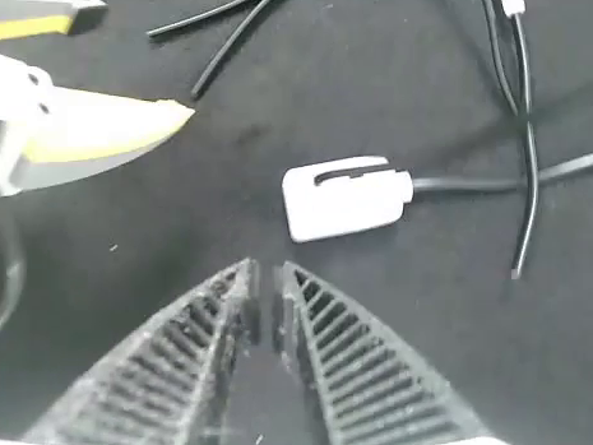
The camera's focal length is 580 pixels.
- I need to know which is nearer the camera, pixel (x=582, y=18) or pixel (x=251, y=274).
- Pixel (x=251, y=274) is the nearer one.
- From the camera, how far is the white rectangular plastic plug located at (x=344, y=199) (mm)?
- I'd estimate 247mm.
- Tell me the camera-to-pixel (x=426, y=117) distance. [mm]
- It's about 273mm away.
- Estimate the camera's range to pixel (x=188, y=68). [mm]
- Its depth is about 270mm.
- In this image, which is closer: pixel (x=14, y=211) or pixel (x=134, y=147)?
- I'd say pixel (x=134, y=147).
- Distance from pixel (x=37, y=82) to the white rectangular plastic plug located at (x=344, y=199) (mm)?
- Around 127mm.
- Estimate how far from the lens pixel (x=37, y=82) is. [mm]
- About 170mm from the camera.
